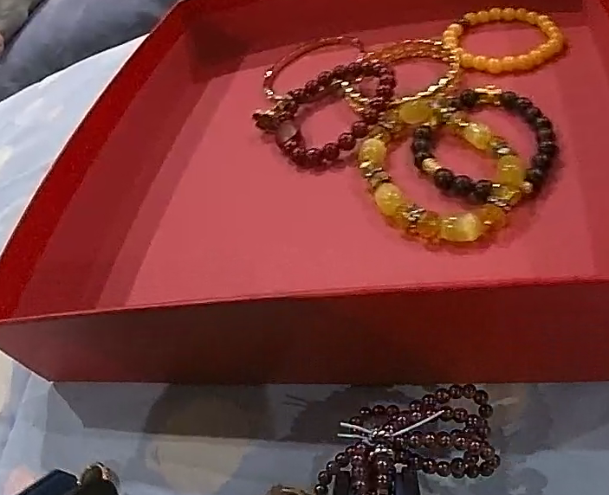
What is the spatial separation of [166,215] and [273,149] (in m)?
0.058

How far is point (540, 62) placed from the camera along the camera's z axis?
229 millimetres

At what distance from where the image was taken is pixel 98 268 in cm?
23.8

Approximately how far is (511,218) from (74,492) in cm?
17.1

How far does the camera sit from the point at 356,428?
0.127 metres

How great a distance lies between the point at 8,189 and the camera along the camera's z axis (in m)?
0.361

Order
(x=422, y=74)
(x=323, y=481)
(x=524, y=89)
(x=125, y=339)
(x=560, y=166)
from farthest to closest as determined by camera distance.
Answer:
1. (x=422, y=74)
2. (x=524, y=89)
3. (x=560, y=166)
4. (x=125, y=339)
5. (x=323, y=481)

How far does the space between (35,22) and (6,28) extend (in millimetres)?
76

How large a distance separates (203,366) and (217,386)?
0.015 metres

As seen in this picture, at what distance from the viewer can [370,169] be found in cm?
21.0

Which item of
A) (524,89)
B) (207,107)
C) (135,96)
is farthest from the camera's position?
(207,107)

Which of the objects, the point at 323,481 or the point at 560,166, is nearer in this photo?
the point at 323,481

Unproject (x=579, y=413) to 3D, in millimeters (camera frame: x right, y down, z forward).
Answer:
(75, 43, 127)

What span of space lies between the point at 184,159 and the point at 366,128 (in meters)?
0.101

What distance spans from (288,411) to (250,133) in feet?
0.506

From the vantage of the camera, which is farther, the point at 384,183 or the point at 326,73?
the point at 326,73

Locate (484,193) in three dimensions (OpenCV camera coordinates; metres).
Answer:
(0.062, -0.021, 0.182)

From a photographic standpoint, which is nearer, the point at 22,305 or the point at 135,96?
the point at 22,305

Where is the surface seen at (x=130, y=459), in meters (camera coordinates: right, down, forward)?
(-0.063, 0.071, 0.170)

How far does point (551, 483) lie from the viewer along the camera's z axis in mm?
118

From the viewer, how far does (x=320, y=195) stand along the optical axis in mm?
218

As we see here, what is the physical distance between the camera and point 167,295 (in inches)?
8.44

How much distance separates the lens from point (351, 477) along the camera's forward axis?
0.109 metres
